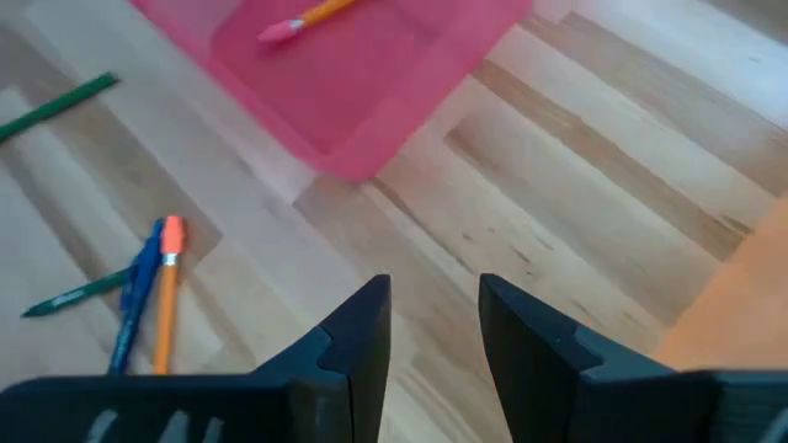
<question>how far from the orange pencil near x=174, y=235 are the gripper tips right now
Answer in cm. Format: JSON</question>
<answer>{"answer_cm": 21.3}</answer>
